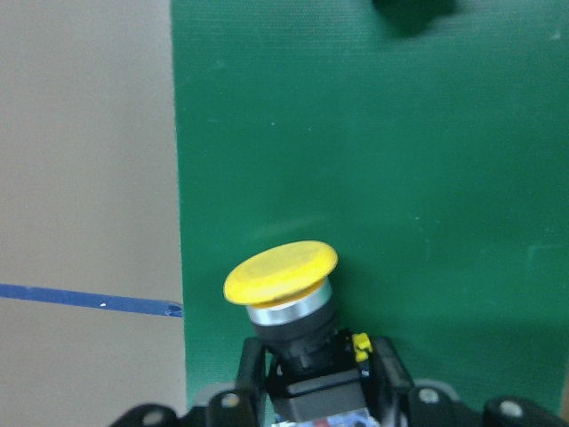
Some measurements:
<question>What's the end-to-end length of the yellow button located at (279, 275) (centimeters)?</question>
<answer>4.1 cm.</answer>
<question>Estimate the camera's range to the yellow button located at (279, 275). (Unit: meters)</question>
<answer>0.136 m.</answer>
